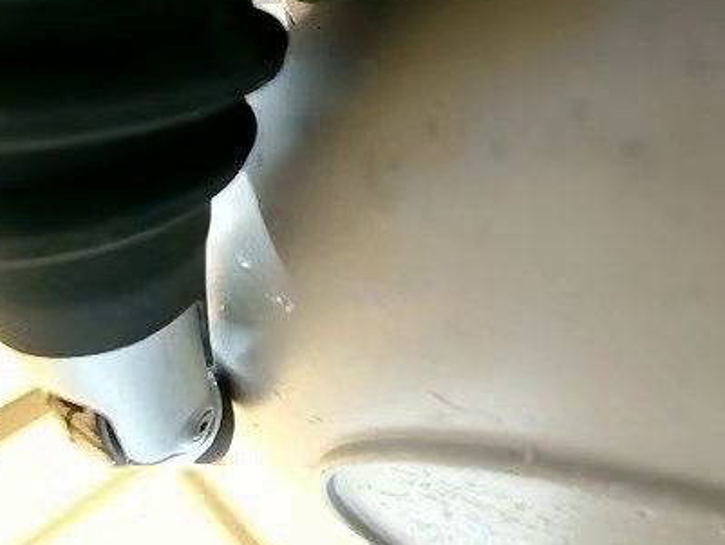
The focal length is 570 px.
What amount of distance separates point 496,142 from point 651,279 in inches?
1.46

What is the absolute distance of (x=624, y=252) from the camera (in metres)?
0.10

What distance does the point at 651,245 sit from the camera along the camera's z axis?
101mm

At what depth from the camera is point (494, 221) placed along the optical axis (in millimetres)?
117

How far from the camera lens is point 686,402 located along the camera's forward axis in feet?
0.34

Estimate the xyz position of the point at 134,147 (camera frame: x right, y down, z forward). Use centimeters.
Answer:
(-3.4, -1.9, 8.5)

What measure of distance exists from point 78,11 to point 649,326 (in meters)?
0.10

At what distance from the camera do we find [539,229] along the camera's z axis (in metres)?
0.11

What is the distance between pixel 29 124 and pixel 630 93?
7.0 centimetres

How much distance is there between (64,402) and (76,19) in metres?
0.12

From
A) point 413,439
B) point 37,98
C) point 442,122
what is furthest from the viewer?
point 413,439

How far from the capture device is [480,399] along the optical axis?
123mm

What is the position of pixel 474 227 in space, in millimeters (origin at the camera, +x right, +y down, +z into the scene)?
(23, -9, 121)

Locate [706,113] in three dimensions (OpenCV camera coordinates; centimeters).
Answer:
(3.8, -1.8, 6.6)

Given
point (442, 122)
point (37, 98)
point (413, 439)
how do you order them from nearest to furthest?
1. point (37, 98)
2. point (442, 122)
3. point (413, 439)

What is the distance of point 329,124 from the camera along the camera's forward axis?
101 mm

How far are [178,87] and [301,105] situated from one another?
31 millimetres

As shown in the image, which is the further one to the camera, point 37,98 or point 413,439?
point 413,439

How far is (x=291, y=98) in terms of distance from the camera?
0.10 meters

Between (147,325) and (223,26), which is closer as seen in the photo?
(223,26)

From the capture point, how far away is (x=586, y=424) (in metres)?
0.10

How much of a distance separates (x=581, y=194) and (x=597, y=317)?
0.081 feet

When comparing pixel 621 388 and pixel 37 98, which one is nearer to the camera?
pixel 37 98
